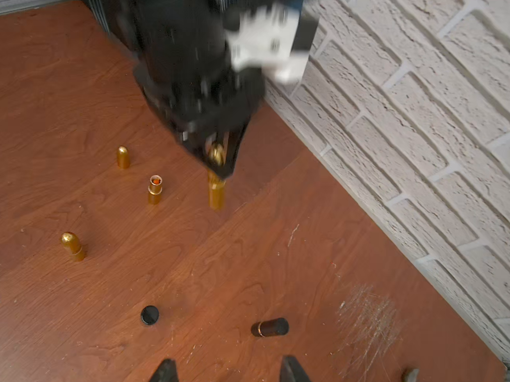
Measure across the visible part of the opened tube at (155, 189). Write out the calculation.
Real size ~ 4.6 cm
Edges: (155, 174), (155, 204)
Size in the image = 204 - 174 = 30 px
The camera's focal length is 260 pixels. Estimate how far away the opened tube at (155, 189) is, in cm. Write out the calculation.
Distance from the camera = focal length * real size / size in the image = 260 * 4.6 / 30 = 39.9 cm
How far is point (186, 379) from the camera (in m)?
0.353
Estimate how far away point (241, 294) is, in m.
0.418
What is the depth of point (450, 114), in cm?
41.3
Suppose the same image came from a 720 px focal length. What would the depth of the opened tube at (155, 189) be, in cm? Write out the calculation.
Distance from the camera = focal length * real size / size in the image = 720 * 4.6 / 30 = 110.4 cm
